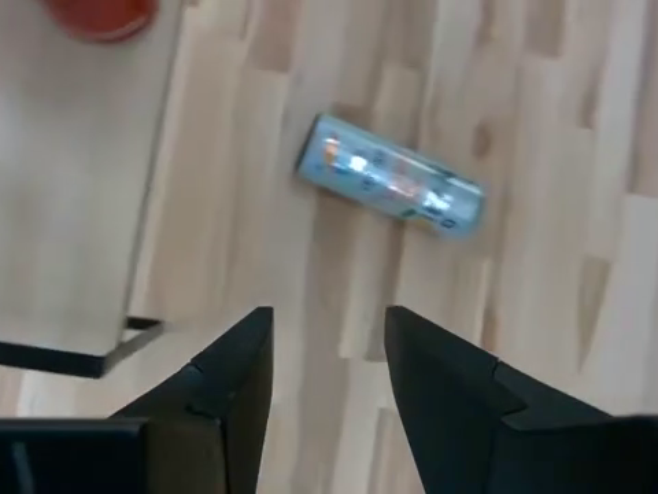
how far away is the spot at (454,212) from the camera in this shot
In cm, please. 38.0cm
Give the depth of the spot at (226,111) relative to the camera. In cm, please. 39.9cm
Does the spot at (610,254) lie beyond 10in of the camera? yes
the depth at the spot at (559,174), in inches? 18.1in
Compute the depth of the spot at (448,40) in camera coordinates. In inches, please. 17.5in
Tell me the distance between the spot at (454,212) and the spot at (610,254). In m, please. 0.199m
